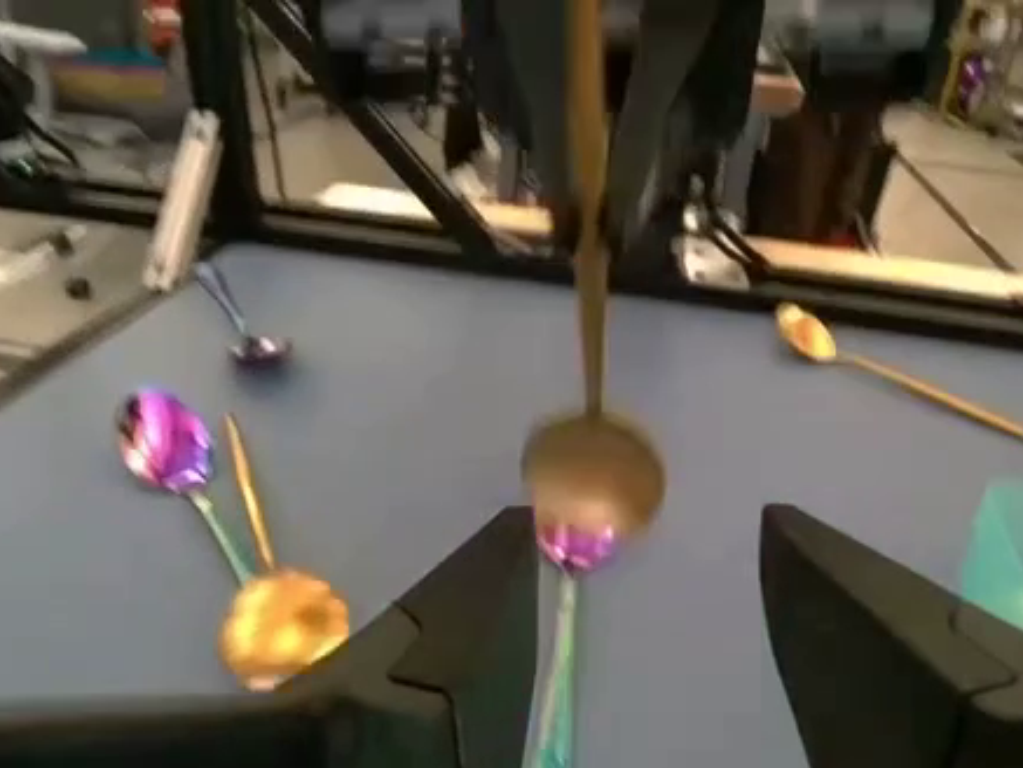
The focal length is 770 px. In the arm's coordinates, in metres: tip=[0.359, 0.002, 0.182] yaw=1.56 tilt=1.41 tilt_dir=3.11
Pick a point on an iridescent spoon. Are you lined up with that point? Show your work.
Iridescent spoon: at (258, 352)
Going straight down, the gripper lands: below the image
Offset right in the image: about -0.198 m
Offset up in the image: about 0.363 m
Image right, in the arm's axes = (cos(yaw), sin(yaw)) = (cos(1.56), sin(1.56)) = (0.011, 1.000)
Image up, in the arm's axes = (-sin(yaw), cos(yaw)) = (-1.000, 0.011)
Move = offset right * image right + offset up * image up = -0.198 * (0.011, 1.000) + 0.363 * (-1.000, 0.011) = (-0.365, -0.194) m
Target = tip + move = (0.359, 0.002) + (-0.365, -0.194) = (-0.006, -0.192) m
Length of the move = sqrt((-0.365)^2 + (-0.194)^2) = 0.413 m
Lined up (within 0.02 m)? 0.413 >= 0.02, so no
